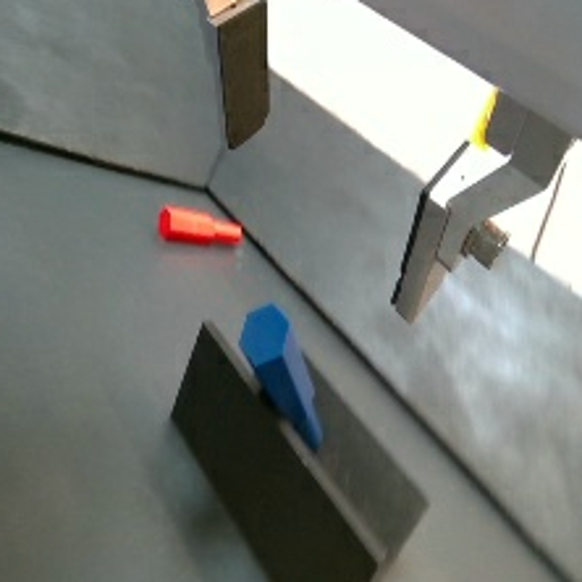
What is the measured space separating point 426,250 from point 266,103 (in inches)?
3.26

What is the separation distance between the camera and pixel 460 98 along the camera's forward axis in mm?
576

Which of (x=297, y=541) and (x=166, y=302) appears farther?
(x=166, y=302)

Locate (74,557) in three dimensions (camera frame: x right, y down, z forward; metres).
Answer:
(-0.081, 0.074, 0.153)

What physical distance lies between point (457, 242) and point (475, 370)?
32.9 cm

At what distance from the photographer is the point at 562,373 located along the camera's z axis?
1.254 feet

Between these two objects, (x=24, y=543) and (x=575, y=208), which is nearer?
(x=24, y=543)

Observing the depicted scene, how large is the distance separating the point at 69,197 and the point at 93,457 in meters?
0.224

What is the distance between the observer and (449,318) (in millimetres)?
421

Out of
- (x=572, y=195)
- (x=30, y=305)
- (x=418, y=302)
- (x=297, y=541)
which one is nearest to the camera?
(x=418, y=302)

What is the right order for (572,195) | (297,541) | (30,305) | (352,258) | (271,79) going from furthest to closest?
(271,79) > (572,195) > (352,258) > (30,305) > (297,541)

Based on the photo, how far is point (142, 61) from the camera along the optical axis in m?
0.477

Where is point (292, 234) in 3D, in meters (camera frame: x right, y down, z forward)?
(0.002, -0.051, 0.496)

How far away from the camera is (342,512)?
0.166 m

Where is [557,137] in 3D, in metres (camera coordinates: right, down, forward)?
(0.052, -0.023, 0.079)

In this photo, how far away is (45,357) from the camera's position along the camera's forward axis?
0.700 ft

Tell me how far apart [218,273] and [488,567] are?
28.1 cm

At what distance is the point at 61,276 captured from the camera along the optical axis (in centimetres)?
26.8

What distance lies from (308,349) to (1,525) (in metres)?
0.258

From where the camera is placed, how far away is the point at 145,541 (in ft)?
0.562

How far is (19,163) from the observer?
34.7 centimetres

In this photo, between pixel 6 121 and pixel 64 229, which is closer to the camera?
pixel 64 229

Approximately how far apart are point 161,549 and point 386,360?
282mm
